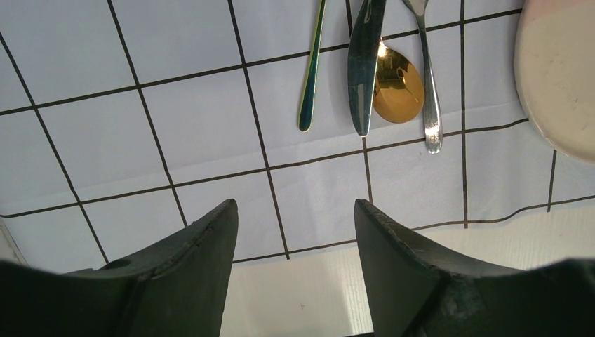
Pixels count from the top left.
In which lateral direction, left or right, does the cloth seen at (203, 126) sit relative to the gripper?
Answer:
Left.
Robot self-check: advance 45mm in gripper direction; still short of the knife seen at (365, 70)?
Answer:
Yes.
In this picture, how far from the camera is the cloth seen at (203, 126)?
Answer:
About 239mm.
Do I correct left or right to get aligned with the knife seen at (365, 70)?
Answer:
Right.
